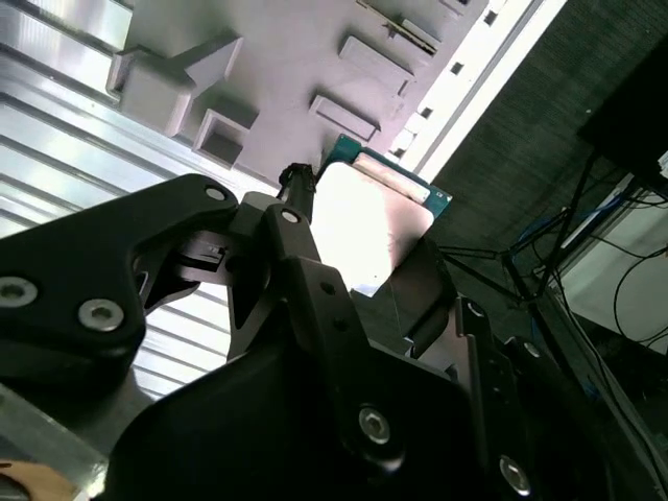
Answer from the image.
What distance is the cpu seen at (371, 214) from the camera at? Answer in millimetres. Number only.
146
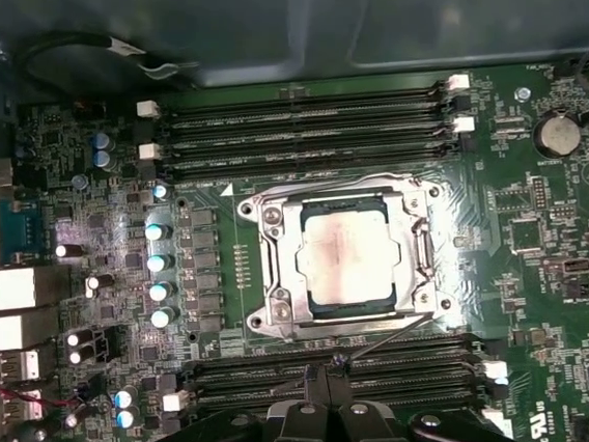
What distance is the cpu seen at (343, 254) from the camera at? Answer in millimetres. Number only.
199
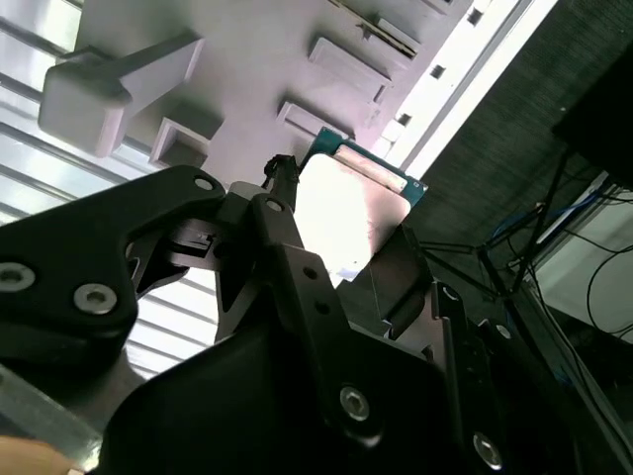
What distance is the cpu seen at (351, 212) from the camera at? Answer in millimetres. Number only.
149
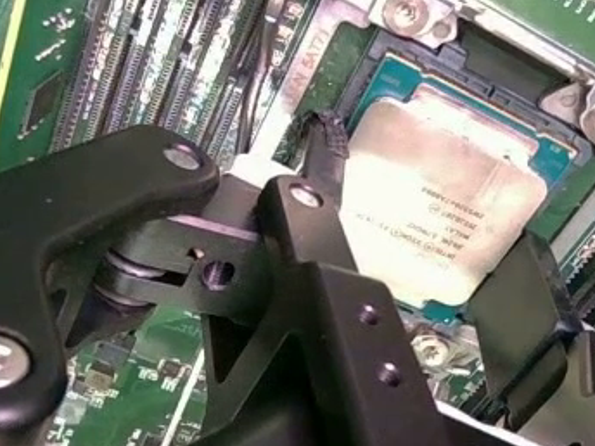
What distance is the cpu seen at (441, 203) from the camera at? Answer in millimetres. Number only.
146
